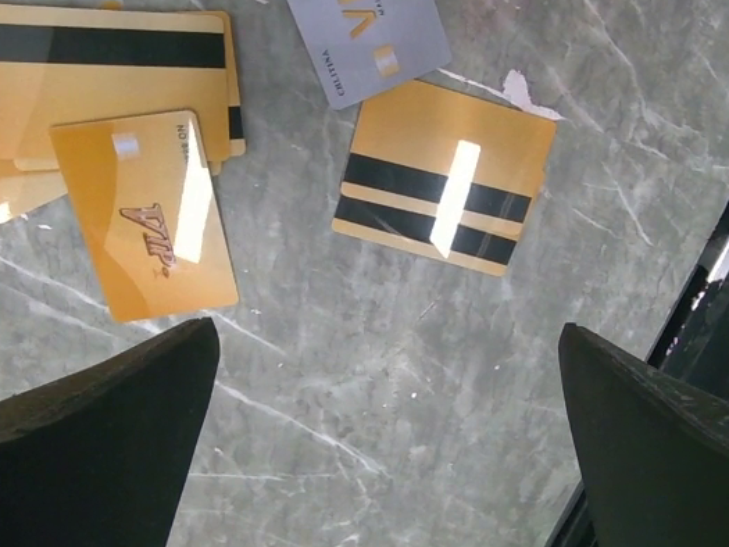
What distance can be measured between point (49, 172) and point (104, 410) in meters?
0.170

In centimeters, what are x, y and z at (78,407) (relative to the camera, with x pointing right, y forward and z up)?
(-4.3, 9.4, -2.0)

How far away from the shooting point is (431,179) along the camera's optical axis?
0.854 ft

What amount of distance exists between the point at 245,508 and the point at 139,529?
0.216 meters

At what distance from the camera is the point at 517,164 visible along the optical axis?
0.861ft

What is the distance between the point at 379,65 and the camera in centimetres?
23.9

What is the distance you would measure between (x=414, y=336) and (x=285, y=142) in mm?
110

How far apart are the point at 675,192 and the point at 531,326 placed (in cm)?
9.6

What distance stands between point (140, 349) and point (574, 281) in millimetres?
224

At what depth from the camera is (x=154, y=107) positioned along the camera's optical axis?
23.3cm

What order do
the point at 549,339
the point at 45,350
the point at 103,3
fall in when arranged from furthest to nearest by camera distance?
the point at 549,339 → the point at 45,350 → the point at 103,3

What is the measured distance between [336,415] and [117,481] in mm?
202

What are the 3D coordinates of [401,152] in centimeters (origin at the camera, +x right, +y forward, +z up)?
(1.6, 25.4, 5.2)

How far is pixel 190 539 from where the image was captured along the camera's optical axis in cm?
31.8

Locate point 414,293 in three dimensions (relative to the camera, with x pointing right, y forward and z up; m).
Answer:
(0.024, 0.281, -0.009)

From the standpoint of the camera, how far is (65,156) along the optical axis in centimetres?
23.6

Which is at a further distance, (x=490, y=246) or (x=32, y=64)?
(x=490, y=246)

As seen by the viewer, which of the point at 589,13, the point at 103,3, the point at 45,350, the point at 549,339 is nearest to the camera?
the point at 103,3

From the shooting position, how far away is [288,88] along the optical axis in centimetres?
24.1

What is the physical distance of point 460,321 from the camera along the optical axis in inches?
11.42

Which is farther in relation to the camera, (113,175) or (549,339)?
(549,339)

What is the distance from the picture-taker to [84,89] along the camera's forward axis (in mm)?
228

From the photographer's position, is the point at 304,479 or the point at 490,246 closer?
the point at 490,246
